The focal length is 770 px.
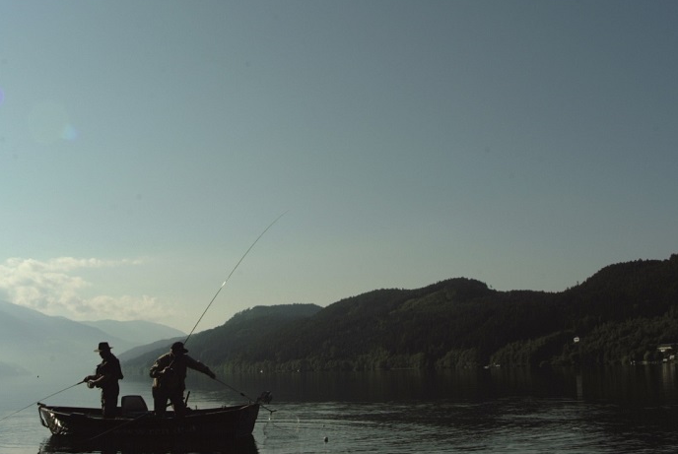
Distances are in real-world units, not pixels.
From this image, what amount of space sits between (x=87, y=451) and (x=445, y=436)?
20.8 metres

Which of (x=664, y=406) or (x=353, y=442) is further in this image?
(x=664, y=406)

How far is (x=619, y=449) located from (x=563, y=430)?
10.7 metres

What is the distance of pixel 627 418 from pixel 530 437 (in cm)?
1658

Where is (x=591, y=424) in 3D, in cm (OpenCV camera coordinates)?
(1691, 1337, 5234)

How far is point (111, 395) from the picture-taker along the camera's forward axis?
4225 centimetres

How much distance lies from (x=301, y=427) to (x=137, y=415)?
15.2 metres

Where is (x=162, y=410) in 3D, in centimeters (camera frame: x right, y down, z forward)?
(-941, 978, 4028)

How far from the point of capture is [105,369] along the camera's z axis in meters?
42.3

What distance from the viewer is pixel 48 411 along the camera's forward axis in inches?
1802

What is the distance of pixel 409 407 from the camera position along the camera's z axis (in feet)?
257

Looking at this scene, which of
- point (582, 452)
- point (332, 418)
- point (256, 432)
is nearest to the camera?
point (582, 452)

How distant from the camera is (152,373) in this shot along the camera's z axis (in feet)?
138

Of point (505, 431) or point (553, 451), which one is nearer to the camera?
point (553, 451)

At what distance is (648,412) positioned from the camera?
62619 mm

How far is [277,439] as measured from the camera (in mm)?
45017

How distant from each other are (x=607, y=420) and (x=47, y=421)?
126 feet

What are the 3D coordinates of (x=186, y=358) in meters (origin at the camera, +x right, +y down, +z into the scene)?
(-7.98, 6.95, 39.72)

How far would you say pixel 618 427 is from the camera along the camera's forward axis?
49.7m

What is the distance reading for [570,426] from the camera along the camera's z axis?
51.2 metres

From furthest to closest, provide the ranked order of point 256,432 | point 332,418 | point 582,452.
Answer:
point 332,418 > point 256,432 > point 582,452

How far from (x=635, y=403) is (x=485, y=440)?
37210mm

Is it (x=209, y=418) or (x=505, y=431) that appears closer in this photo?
(x=209, y=418)
